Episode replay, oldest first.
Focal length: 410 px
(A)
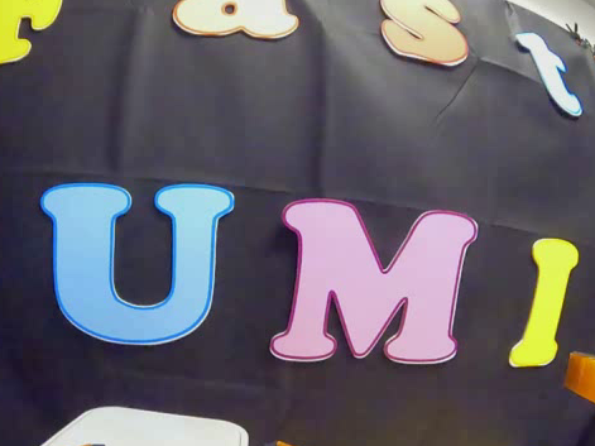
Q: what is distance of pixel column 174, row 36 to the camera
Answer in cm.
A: Around 67.4cm.
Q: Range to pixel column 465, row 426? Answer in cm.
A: Around 73.4cm.
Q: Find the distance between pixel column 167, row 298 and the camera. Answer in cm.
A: About 66.2cm.
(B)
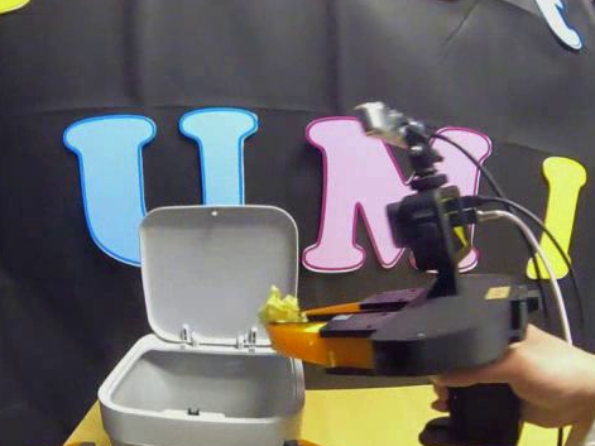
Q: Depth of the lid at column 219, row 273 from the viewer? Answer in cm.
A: Depth: 49.4cm.
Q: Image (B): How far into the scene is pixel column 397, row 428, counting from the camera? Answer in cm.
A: Maybe 71.4cm.
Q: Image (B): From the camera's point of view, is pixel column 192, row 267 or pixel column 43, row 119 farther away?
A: I think pixel column 43, row 119.
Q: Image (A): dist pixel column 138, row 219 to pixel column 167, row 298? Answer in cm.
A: That's roughly 16.7cm.
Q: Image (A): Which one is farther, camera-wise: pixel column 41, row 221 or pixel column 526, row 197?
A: Pixel column 526, row 197 is the farther one.
